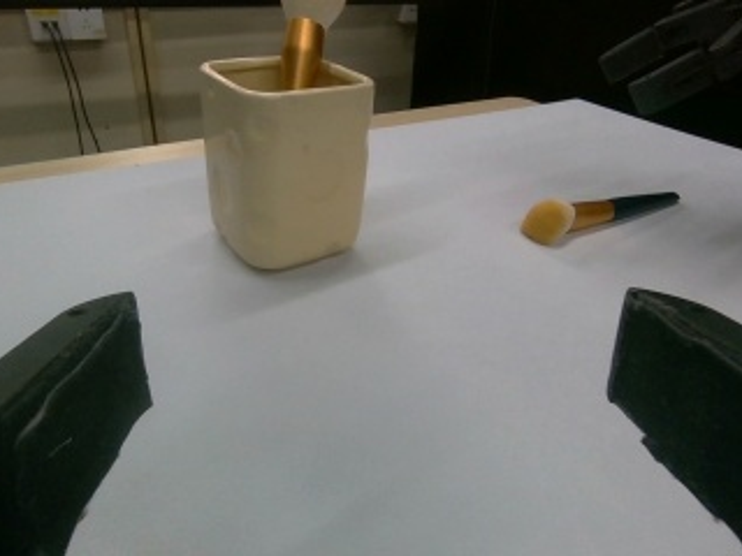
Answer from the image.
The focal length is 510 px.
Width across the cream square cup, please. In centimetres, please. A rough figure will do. roughly 10 centimeters
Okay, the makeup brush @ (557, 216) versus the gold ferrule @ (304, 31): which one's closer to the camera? The gold ferrule is closer.
